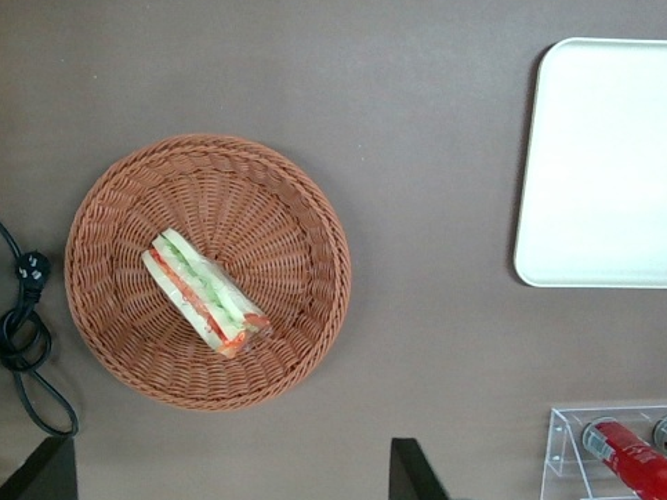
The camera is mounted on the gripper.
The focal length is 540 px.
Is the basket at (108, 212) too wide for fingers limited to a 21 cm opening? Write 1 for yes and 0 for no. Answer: 1
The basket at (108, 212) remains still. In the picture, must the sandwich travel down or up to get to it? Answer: up
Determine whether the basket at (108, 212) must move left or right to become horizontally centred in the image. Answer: right
